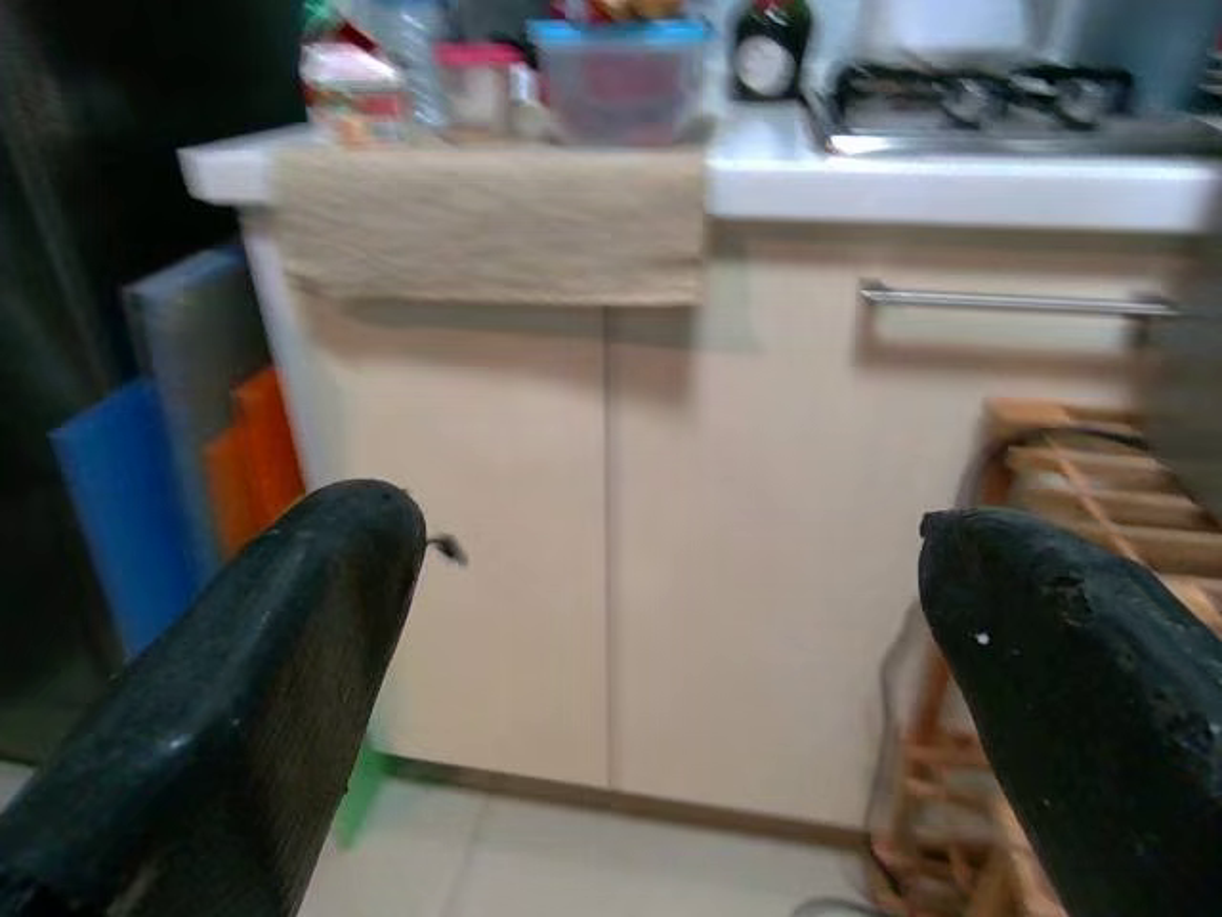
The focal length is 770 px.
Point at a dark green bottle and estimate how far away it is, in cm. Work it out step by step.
Location: (774, 27)
Endpoints: (734, 50), (806, 50)
Apparent size = 806 - 734 = 72 px
Physical size: about 8.5 cm
Distance from the camera = focal length * physical size / apparent size = 770 * 8.5 / 72 = 90.9 cm
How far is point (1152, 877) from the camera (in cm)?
6.2
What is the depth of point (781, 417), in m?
0.62
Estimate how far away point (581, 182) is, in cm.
54.6
